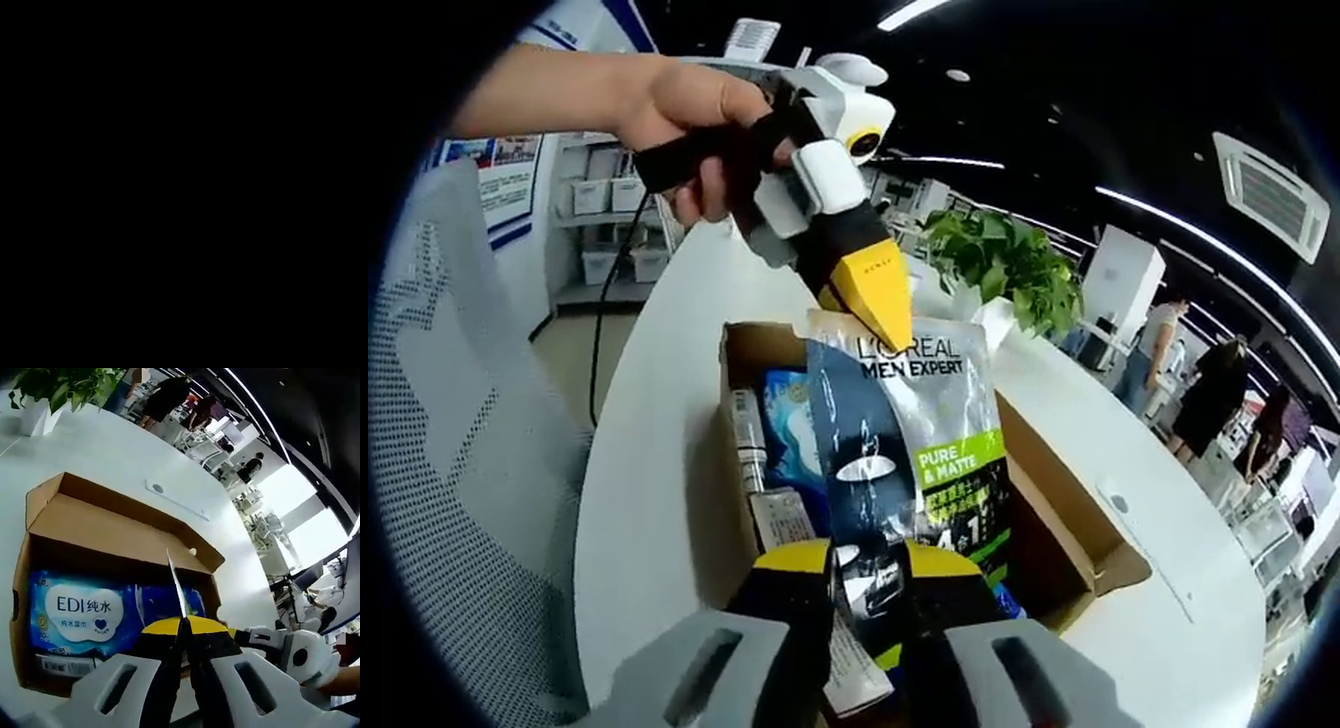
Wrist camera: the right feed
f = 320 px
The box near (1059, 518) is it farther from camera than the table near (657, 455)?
Yes.
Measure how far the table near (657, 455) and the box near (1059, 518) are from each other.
Around 38.1 cm.
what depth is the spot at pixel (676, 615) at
Around 13.0 cm.
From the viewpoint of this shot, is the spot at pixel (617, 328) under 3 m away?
Yes.
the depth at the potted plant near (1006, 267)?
Around 53.9 cm.
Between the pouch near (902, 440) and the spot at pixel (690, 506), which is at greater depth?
The spot at pixel (690, 506).
